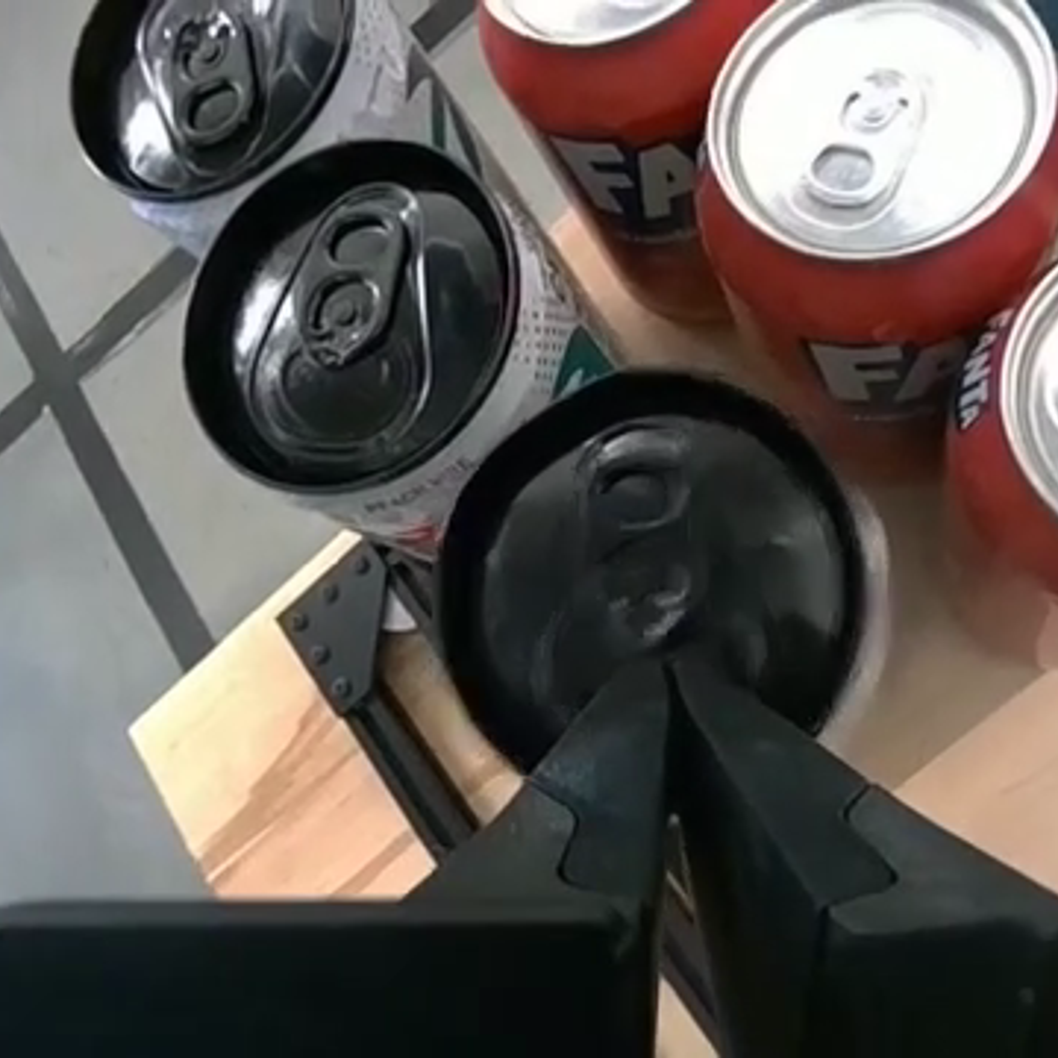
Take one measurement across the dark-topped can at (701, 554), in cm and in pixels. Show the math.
True size ≈ 5.3 cm
Endpoints: (440, 586), (857, 536)
Size in the image = √((857 − 440)² + (586 − 536)²) = 420 px
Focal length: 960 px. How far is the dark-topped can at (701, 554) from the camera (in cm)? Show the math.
Distance from the camera = focal length × true size ÷ size in the image = 960 × 5.3 ÷ 420 = 12.1 cm
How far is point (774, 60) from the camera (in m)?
0.160
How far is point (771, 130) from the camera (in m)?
0.158
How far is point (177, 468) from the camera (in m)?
1.553
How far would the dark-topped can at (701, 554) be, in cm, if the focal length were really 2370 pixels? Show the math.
Distance from the camera = focal length × true size ÷ size in the image = 2370 × 5.3 ÷ 420 = 29.9 cm
